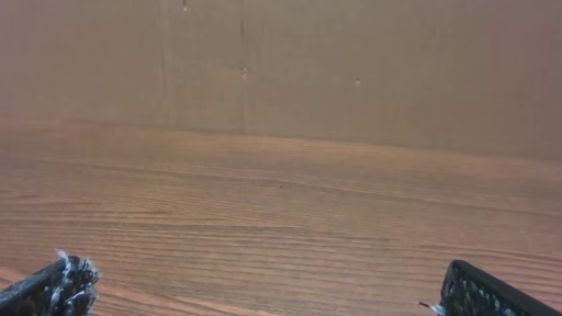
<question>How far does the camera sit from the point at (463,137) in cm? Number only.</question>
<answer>60.1</answer>
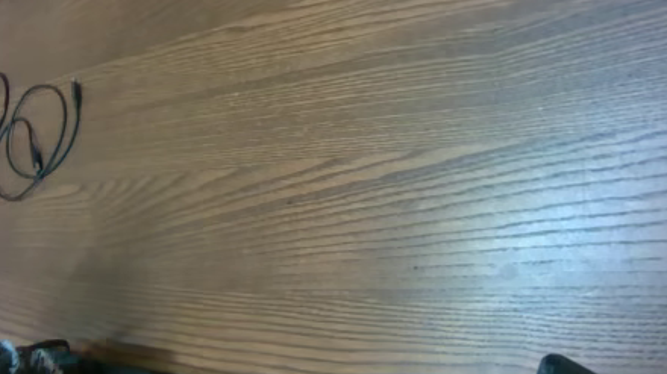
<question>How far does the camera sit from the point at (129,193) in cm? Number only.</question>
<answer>55.1</answer>
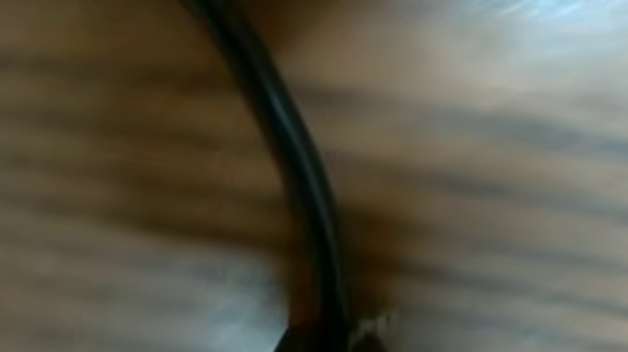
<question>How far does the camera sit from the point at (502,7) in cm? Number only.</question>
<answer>7.7</answer>
